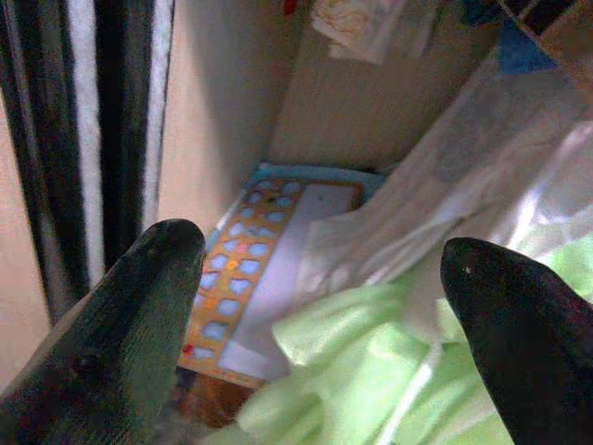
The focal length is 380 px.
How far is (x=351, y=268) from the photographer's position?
0.439m

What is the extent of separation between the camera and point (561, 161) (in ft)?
0.763

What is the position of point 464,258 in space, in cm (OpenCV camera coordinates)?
(3.9, 0.8, 9.1)

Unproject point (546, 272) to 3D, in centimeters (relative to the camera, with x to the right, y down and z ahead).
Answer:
(4.9, 1.0, 7.5)

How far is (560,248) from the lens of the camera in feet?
0.764

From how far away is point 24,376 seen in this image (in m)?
0.055

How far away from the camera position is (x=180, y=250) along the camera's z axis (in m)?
0.082

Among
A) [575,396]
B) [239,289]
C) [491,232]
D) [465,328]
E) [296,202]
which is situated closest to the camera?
[575,396]

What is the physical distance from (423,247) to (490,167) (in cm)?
8.8

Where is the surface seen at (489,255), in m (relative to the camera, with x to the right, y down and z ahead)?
(0.042, 0.007, 0.084)

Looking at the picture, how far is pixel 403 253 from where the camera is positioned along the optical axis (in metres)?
0.352

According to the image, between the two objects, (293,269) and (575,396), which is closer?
(575,396)

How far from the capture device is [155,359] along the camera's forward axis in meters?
0.071

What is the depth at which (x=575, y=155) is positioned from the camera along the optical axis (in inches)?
8.94

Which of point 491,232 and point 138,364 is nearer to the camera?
point 138,364

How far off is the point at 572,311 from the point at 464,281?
1.08 inches

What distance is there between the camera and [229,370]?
445mm

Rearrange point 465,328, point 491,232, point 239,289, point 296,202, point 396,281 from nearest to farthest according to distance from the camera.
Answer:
point 465,328, point 491,232, point 396,281, point 239,289, point 296,202

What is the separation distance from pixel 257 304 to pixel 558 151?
36.9cm

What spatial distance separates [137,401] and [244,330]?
420 mm

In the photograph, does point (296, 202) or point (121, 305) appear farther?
point (296, 202)

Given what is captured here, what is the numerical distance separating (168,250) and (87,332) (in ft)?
0.078
